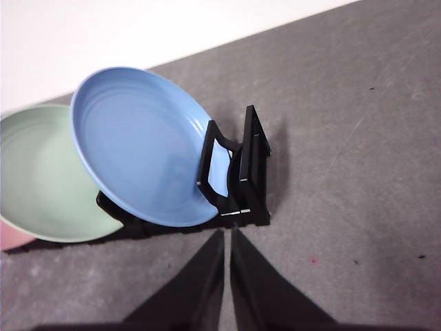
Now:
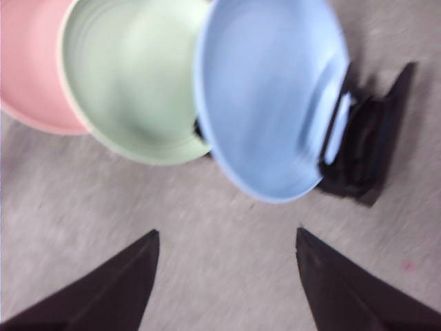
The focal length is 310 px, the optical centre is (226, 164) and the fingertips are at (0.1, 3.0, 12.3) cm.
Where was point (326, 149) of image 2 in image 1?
[207, 178]
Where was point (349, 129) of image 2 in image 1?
[231, 170]
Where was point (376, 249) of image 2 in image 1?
[284, 256]
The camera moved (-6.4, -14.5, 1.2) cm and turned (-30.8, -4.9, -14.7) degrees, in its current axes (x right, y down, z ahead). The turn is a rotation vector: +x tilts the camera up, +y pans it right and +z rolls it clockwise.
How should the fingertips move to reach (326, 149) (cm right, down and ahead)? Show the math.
Same point in image 1: (207, 178)
Lens distortion: small
Without the rotation = (207, 178) rotated by (30.8, 4.9, 14.7) degrees = (254, -3)
Shift in y = -3 - 149 = -152 px
Pixels from centre = -3 - 164 = -167 px
Depth = (focal length * move down - pixels from centre * move ahead) / shift = (310 * (-14.5) - (-167) * 1.2) / (-152) = (-4495 - (-200.4)) / (-152) = -4294.6 / (-152) = 28.3 cm
Right of the camera = (x - centre x) * depth / focal length = (326 - 226) * 28.3 / 310 = 9.1 cm
Down from the camera = (y - centre y) * depth / focal length = (149 - 164) * 28.3 / 310 = -1.4 cm
From the fingertips = (right, down, depth) - fingertips = (9.1, -1.4, 28.3) - (0.1, 3.0, 12.3) = (9.0, -4.4, 16.0) cm
Between the fingers? no
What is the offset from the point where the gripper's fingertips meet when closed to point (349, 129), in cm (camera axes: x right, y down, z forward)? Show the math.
Same point in image 1: (231, 170)
Lens distortion: small
Without the rotation = (231, 170) rotated by (30.8, 4.9, 14.7) degrees = (283, -6)
Shift in y = -6 - 129 = -135 px
Pixels from centre = -6 - 164 = -170 px
Depth = (focal length * move down - pixels from centre * move ahead) / shift = (310 * (-14.5) - (-170) * 1.2) / (-135) = (-4495 - (-204)) / (-135) = -4291 / (-135) = 31.8 cm
Right of the camera = (x - centre x) * depth / focal length = (349 - 226) * 31.8 / 310 = 12.6 cm
Down from the camera = (y - centre y) * depth / focal length = (129 - 164) * 31.8 / 310 = -3.6 cm
From the fingertips = (right, down, depth) - fingertips = (12.6, -3.6, 31.8) - (0.1, 3.0, 12.3) = (12.5, -6.6, 19.5) cm
Between the fingers? no
